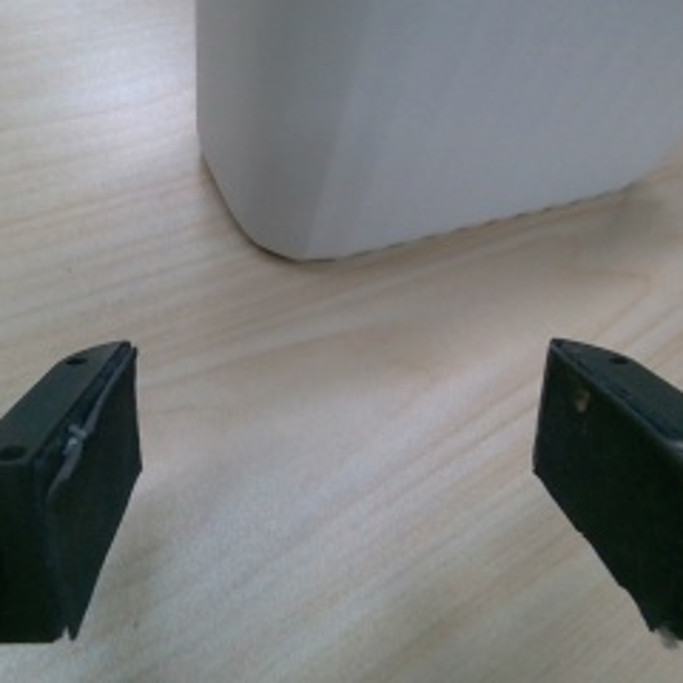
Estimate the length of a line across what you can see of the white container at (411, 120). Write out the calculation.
Physical size: about 13.8 cm
Edges: (200, 129), (681, 129)
Apparent size = 681 - 200 = 481 px
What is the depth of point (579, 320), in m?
0.173
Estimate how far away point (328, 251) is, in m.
0.163
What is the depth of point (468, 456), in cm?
14.6
